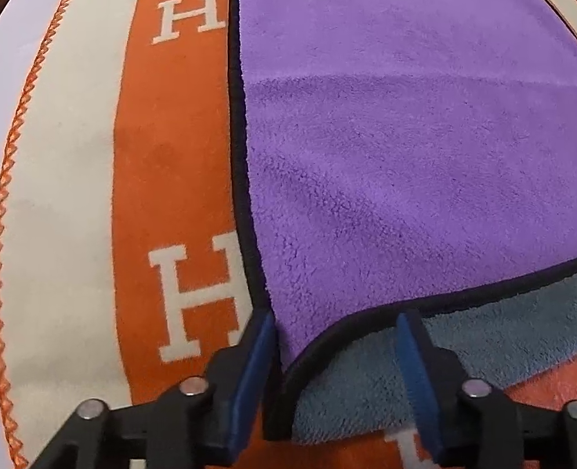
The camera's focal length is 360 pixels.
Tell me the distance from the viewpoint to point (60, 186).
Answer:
154 millimetres
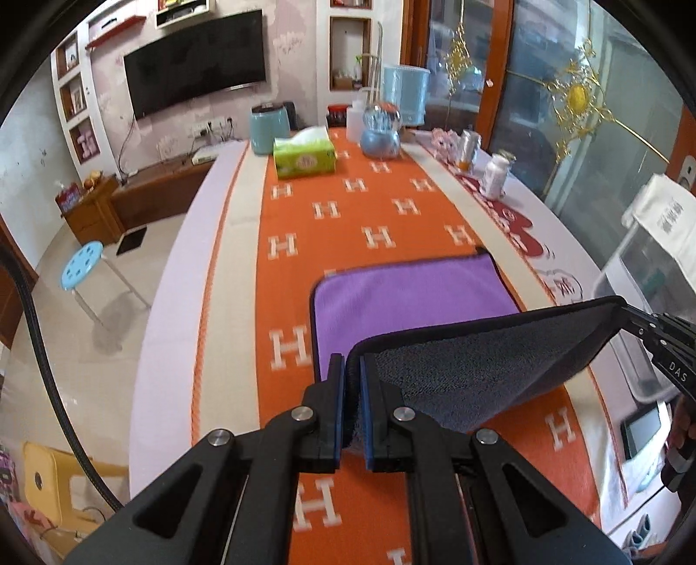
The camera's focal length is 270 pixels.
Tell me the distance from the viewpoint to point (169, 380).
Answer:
261 millimetres
